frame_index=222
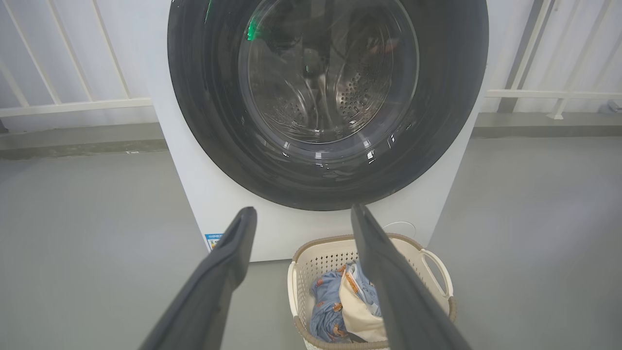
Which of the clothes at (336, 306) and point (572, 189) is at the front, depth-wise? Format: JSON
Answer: {"estimate": "clothes at (336, 306)"}
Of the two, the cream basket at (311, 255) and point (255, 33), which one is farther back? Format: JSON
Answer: {"estimate": "cream basket at (311, 255)"}
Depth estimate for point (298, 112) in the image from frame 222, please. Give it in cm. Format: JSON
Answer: {"estimate_cm": 46.9}
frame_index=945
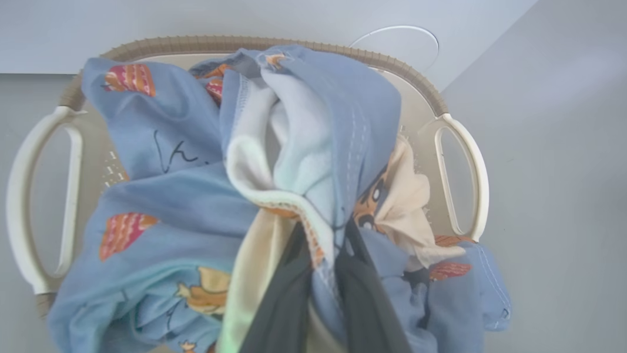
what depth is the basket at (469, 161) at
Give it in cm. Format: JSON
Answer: {"estimate_cm": 22.1}
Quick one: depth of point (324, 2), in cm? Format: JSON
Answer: {"estimate_cm": 24.5}
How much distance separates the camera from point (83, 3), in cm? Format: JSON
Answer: {"estimate_cm": 23.2}
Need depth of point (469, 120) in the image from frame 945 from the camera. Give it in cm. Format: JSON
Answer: {"estimate_cm": 43.0}
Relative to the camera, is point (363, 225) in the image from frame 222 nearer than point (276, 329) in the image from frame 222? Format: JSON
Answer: {"estimate": true}
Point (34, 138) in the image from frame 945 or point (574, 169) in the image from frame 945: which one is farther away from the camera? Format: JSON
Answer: {"estimate": "point (574, 169) in the image from frame 945"}
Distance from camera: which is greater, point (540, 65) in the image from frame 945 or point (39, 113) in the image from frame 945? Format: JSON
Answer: {"estimate": "point (540, 65) in the image from frame 945"}
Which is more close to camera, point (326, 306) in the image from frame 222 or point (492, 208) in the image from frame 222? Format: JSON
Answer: {"estimate": "point (326, 306) in the image from frame 222"}
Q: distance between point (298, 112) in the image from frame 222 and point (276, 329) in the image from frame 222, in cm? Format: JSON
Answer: {"estimate_cm": 46.2}
